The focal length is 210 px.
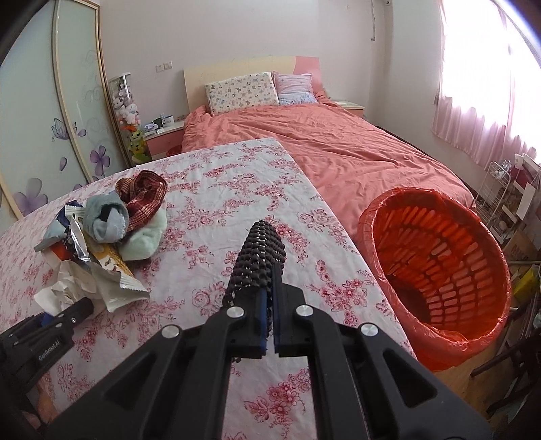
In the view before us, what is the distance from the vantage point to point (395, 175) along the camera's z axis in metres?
0.780

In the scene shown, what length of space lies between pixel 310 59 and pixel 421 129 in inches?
63.87

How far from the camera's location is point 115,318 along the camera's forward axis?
0.148 metres

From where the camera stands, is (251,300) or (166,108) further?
(166,108)

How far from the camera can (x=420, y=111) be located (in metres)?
1.830

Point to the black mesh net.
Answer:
[259, 261]

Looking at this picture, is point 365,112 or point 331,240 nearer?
point 331,240

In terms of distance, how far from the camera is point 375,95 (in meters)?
2.354

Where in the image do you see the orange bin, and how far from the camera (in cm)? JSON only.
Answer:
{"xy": [436, 250], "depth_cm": 31.5}

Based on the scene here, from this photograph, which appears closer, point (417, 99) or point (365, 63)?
point (417, 99)

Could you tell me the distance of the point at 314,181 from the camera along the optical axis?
77.3cm

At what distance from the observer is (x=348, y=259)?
0.194 meters

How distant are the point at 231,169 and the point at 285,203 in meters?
0.131

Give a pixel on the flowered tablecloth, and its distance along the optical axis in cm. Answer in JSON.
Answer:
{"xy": [216, 190], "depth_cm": 29.8}

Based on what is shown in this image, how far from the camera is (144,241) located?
0.181m

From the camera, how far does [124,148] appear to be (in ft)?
6.155

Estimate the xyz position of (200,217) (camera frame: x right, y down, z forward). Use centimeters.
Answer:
(-8.7, -0.4, 25.4)

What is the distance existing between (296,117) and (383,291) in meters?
1.628

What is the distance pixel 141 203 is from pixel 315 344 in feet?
0.658

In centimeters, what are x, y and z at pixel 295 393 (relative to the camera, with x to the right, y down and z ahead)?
(1.9, 12.1, 10.8)
